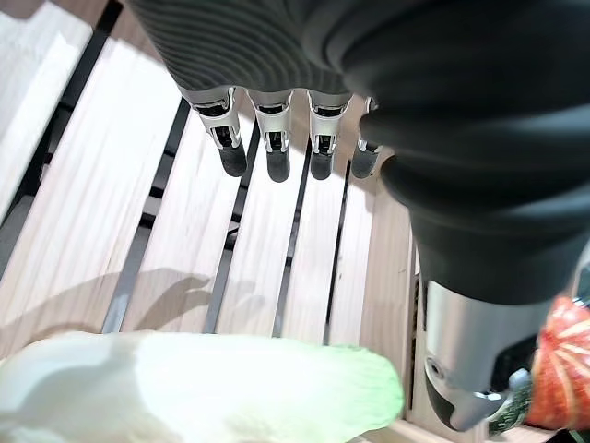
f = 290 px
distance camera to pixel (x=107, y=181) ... 246mm
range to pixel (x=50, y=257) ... 217mm
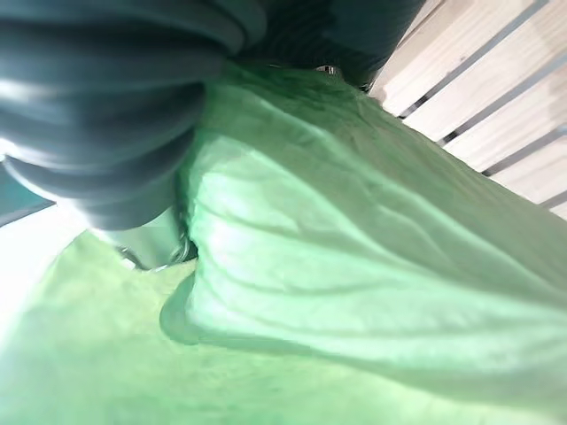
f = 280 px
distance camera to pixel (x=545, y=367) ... 73mm
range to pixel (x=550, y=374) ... 73mm
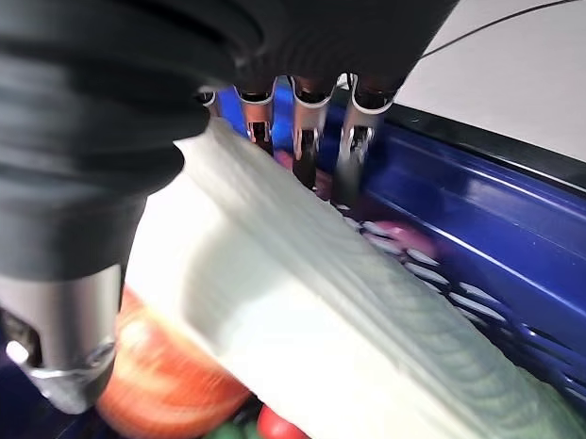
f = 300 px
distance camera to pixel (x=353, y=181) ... 143mm
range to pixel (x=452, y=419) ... 100mm
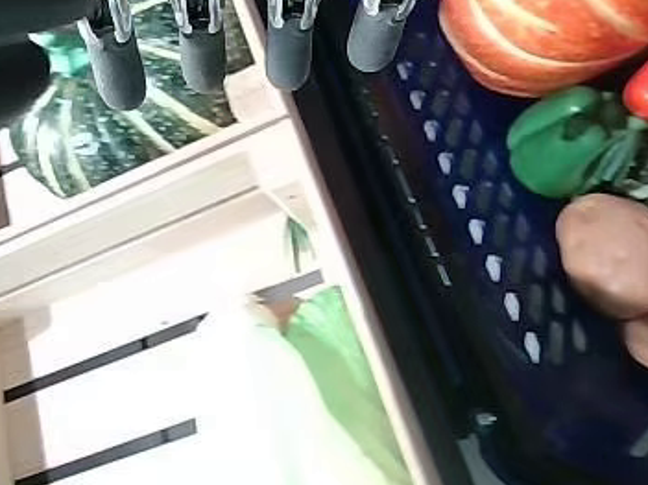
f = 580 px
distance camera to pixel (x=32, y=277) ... 469mm
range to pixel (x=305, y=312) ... 413mm
